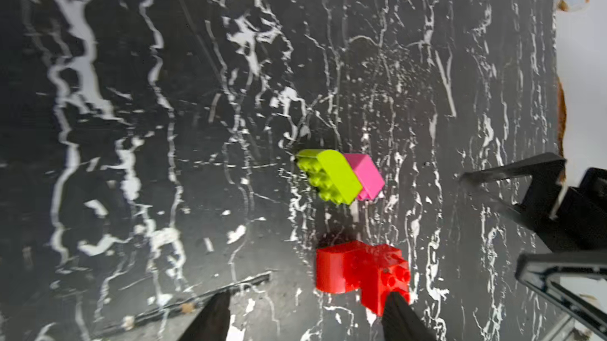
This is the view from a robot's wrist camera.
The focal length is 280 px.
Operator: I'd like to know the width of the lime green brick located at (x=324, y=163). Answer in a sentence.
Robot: Measured across, the lime green brick located at (x=324, y=163) comes to 3 centimeters.
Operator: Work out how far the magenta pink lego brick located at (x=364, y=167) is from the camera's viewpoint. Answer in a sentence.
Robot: Seen from the camera, the magenta pink lego brick located at (x=364, y=167) lies at a depth of 23 centimeters.
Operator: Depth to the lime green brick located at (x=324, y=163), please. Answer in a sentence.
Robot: The estimated depth of the lime green brick located at (x=324, y=163) from the camera is 21 centimeters.
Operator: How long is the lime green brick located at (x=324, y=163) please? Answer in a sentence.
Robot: The longest measurement of the lime green brick located at (x=324, y=163) is around 5 centimeters.
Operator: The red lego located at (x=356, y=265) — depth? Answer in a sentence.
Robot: The estimated depth of the red lego located at (x=356, y=265) from the camera is 23 centimeters.
